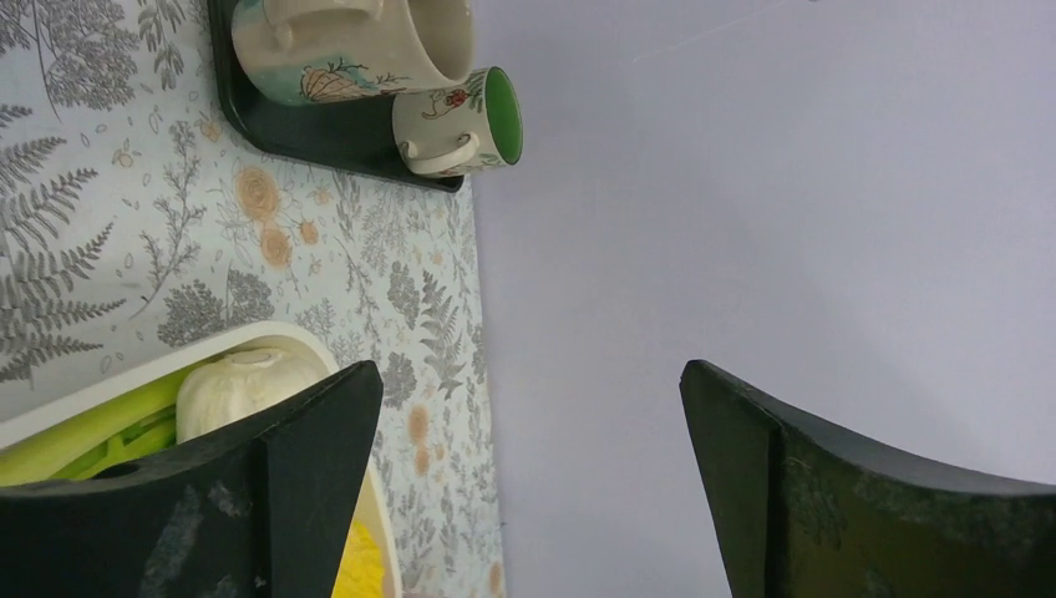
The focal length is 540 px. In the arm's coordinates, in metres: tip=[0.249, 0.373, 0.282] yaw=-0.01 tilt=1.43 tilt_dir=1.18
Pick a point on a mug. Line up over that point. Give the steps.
Mug: at (324, 50)
Spot straight below the gripper: (94, 400)
Offset right in the image ≈ 0.069 m
Offset up in the image ≈ 0.221 m
Image right, in the arm's axes = (cos(yaw), sin(yaw)) = (cos(-0.01), sin(-0.01)) = (1.000, -0.010)
Image up, in the arm's axes = (-sin(yaw), cos(yaw)) = (0.010, 1.000)
Move = offset right × image right + offset up × image up = 0.069 × (1.000, -0.010) + 0.221 × (0.010, 1.000) = (0.071, 0.220) m
Goal = tip + move = (0.249, 0.373) + (0.071, 0.220) = (0.320, 0.593) m
Distance to move = √(0.071² + 0.220²) = 0.231 m
Lined up before moving (within 0.02 m)? 0.231 ≥ 0.02, so no
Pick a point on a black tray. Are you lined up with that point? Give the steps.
Black tray: at (335, 136)
Spot straight below the gripper: (94, 400)
Offset right in the image ≈ 0.184 m
Offset up in the image ≈ 0.255 m
Image right, in the arm's axes = (cos(yaw), sin(yaw)) = (cos(-0.01), sin(-0.01)) = (1.000, -0.010)
Image up, in the arm's axes = (-sin(yaw), cos(yaw)) = (0.010, 1.000)
Move = offset right × image right + offset up × image up = 0.184 × (1.000, -0.010) + 0.255 × (0.010, 1.000) = (0.187, 0.253) m
Goal = tip + move = (0.249, 0.373) + (0.187, 0.253) = (0.436, 0.626) m
Distance to move = √(0.187² + 0.253²) = 0.315 m
Lined up (within 0.02 m)? 0.315 ≥ 0.02, so no
